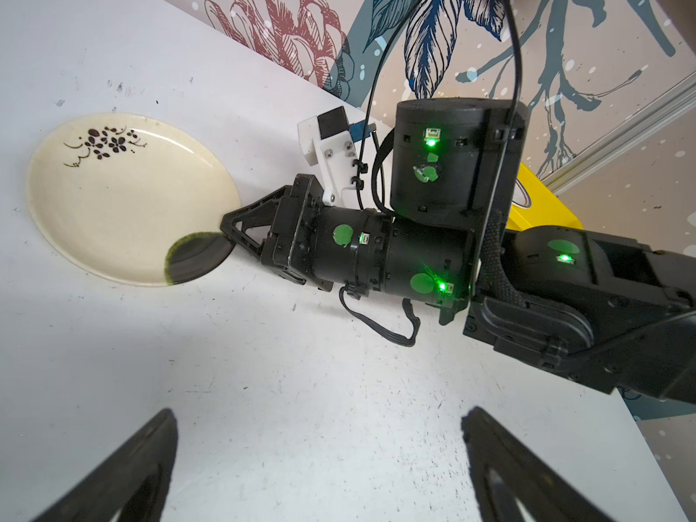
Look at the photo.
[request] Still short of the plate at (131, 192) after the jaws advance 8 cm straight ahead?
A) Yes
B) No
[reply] A
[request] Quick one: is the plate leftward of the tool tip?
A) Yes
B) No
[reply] A
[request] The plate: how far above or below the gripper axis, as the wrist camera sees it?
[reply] Up 1.8 cm.
